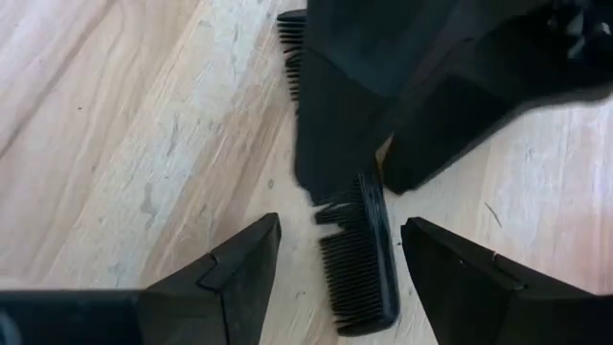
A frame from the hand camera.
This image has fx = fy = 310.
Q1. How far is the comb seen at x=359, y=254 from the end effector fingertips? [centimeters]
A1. About 1.3 centimeters from the comb seen at x=359, y=254.

